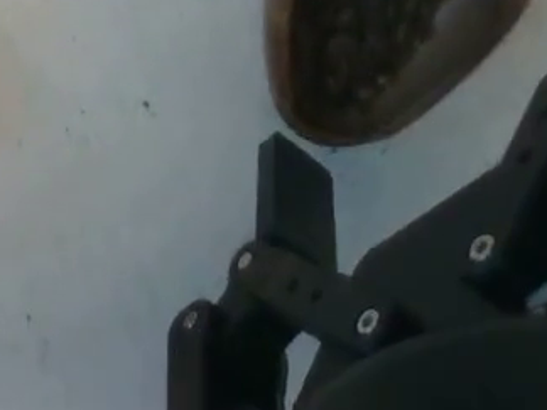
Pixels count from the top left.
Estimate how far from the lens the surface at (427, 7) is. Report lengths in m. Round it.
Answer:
0.31 metres
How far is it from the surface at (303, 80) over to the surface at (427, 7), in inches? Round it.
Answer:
2 inches
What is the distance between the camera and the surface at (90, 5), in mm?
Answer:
333 millimetres
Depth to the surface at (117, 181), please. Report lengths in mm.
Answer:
382 millimetres
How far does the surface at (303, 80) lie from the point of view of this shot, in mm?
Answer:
322 millimetres
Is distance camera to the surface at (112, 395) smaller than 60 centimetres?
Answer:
yep
